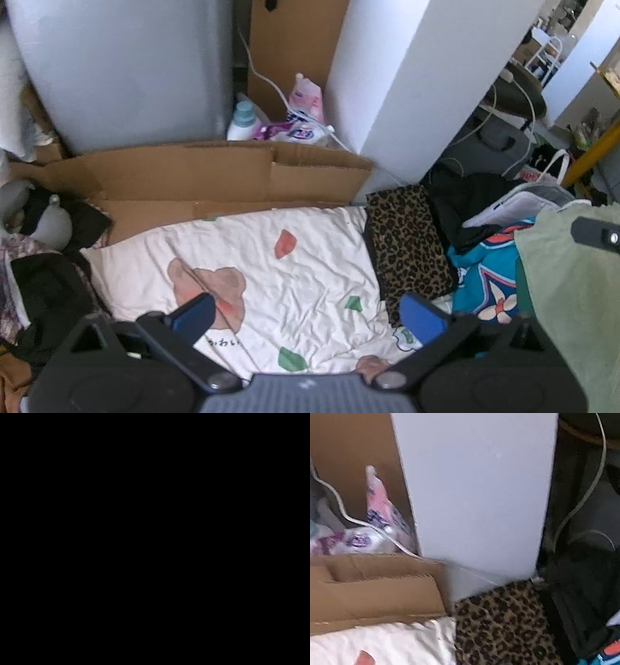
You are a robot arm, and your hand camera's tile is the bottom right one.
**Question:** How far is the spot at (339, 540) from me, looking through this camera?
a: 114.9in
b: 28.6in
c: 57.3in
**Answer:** b

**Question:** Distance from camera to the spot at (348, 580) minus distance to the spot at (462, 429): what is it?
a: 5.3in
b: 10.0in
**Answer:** b

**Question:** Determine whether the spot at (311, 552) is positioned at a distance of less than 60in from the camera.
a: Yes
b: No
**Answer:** a

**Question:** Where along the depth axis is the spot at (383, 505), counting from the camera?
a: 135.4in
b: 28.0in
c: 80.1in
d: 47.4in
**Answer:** b

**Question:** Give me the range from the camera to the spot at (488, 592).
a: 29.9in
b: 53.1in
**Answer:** a

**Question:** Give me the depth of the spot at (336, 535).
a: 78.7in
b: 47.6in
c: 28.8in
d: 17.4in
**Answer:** c

